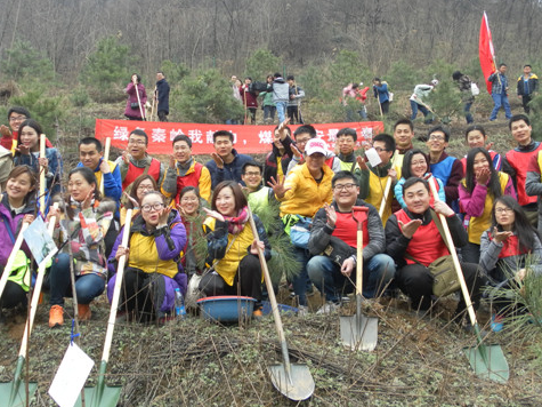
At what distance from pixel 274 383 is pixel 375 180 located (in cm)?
266

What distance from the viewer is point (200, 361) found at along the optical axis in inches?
131

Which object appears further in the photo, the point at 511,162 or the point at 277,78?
the point at 277,78

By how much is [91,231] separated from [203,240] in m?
0.86

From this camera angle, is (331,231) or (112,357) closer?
(112,357)

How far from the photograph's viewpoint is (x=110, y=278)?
4242 millimetres

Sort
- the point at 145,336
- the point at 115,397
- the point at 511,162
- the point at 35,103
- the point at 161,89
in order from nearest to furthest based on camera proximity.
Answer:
the point at 115,397, the point at 145,336, the point at 511,162, the point at 35,103, the point at 161,89

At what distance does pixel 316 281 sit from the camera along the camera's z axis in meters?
4.41

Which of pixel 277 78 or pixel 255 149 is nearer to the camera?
pixel 255 149

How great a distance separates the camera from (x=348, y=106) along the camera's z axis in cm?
1278

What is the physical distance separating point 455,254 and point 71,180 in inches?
117

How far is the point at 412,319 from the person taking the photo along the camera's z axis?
167 inches

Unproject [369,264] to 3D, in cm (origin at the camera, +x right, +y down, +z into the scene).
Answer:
(76, 47, 434)

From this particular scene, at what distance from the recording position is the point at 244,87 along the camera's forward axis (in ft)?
46.7

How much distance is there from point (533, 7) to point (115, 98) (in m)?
20.5

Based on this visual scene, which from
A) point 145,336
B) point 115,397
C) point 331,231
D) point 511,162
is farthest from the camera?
point 511,162

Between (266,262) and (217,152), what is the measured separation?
176 centimetres

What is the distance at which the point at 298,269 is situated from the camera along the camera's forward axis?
179 inches

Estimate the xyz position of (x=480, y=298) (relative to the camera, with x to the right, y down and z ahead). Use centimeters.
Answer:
(164, 74, 437)

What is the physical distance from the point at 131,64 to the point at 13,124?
16.3 meters

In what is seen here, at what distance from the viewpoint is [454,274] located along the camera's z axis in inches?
163

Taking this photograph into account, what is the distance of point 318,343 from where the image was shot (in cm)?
366

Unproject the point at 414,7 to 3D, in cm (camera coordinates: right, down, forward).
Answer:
(693, -943, 2661)
